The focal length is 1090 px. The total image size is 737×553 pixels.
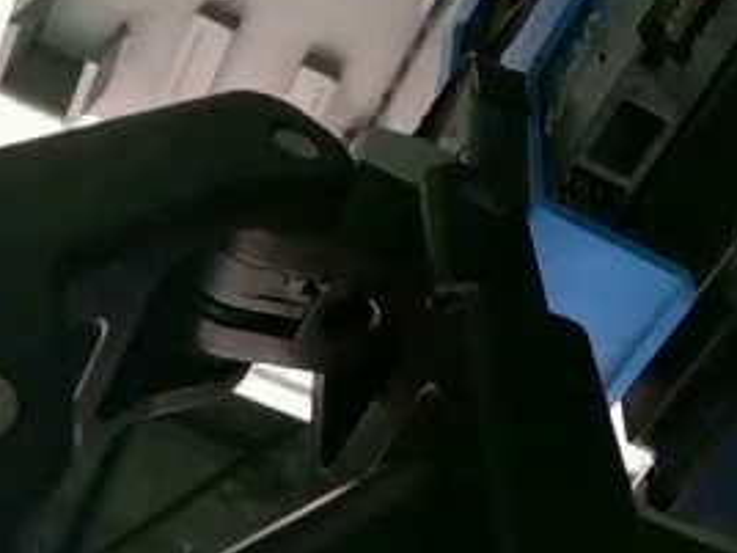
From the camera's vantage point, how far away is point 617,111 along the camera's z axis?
12.8 centimetres

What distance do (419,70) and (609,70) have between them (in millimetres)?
346

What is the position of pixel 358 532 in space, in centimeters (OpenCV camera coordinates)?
(0.0, 1.8, 8.0)

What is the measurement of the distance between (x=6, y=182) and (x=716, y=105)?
76mm

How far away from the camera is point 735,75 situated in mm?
120

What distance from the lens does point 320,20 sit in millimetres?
465

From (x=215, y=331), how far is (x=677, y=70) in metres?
0.06

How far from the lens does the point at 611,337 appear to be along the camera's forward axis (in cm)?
12.8

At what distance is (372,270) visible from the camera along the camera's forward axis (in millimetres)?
115

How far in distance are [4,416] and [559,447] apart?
0.129ft

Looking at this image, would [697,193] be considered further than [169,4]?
No

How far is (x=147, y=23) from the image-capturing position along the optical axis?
0.47 metres

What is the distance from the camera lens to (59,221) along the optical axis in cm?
9.2

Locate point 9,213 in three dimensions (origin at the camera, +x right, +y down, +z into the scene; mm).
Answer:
(-28, -5, 91)

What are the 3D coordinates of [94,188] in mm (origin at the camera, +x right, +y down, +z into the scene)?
(-23, -8, 97)

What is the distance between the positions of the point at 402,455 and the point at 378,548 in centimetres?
1.8

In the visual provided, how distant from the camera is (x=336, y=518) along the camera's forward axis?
0.08 m

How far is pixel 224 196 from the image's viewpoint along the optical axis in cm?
10.3

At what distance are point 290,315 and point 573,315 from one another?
0.112ft

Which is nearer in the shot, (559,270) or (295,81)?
(559,270)

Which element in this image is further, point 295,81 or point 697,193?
point 295,81
